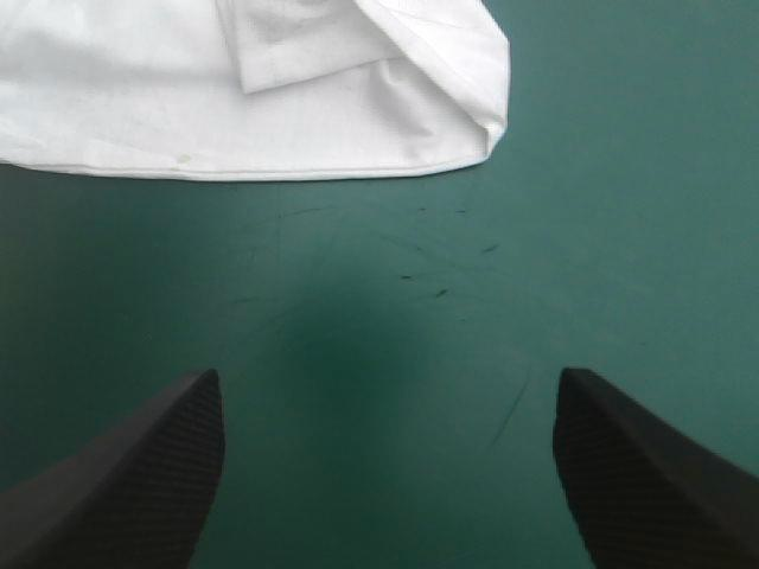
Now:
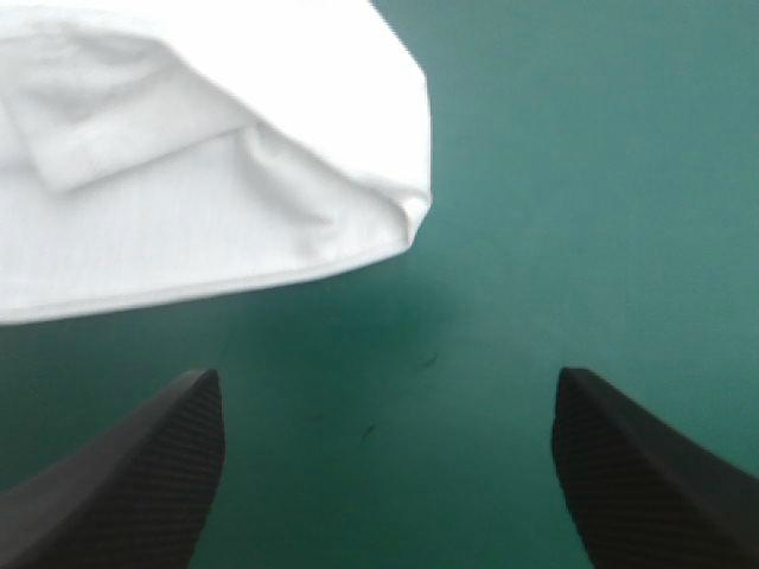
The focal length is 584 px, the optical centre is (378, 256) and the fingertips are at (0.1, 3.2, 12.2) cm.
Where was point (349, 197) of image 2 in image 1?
[447, 118]
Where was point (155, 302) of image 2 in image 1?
[302, 178]
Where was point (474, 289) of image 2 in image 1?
[530, 199]
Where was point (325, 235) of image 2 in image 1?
[426, 144]
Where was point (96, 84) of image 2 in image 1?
[292, 16]
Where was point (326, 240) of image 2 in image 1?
[427, 147]
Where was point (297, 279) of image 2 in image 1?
[402, 173]
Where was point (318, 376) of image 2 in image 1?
[408, 246]
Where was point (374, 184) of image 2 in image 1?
[468, 107]
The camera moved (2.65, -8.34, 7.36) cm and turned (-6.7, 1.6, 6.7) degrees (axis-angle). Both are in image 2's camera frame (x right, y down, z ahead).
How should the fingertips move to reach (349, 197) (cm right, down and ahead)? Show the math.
Match in image 1: (447, 118)
Lens distortion: small
With the camera's turn undone = (447, 118) rotated by (6.7, -1.6, -6.7) degrees = (412, 38)
Shift in y = 38 - 197 = -159 px
Pixels from centre = 38 - 256 = -218 px
Depth = (focal length * move down - pixels from centre * move ahead) / shift = (584 * (-8.34) - (-218) * 7.36) / (-159) = (-4870.56 - (-1604.48)) / (-159) = -3266.08 / (-159) = 20.5 cm
Right of the camera = (x - centre x) * depth / focal length = (349 - 378) * 20.5 / 584 = -1.0 cm
Down from the camera = (y - centre y) * depth / focal length = (197 - 256) * 20.5 / 584 = -2.1 cm
From the fingertips = (right, down, depth) - fingertips = (-1.0, -2.1, 20.5) - (0.1, 3.2, 12.2) = (-1.1, -5.3, 8.3) cm
Is that point where the fingertips would close? no
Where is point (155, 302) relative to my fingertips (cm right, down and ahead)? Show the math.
Match in image 1: (302, 178)
Lens distortion: small
With the camera's turn undone = (302, 178) rotated by (6.7, -1.6, -6.7) degrees = (271, 117)
Shift in y = 117 - 302 = -185 px
Pixels from centre = 117 - 256 = -139 px
Depth = (focal length * move down - pixels from centre * move ahead) / shift = (584 * (-8.34) - (-139) * 7.36) / (-185) = (-4870.56 - (-1023.04)) / (-185) = -3847.52 / (-185) = 20.8 cm
Right of the camera = (x - centre x) * depth / focal length = (155 - 378) * 20.8 / 584 = -7.9 cm
Down from the camera = (y - centre y) * depth / focal length = (302 - 256) * 20.8 / 584 = 1.6 cm
From the fingertips = (right, down, depth) - fingertips = (-7.9, 1.6, 20.8) - (0.1, 3.2, 12.2) = (-8.0, -1.6, 8.6) cm
Is that point where the fingertips would close? no
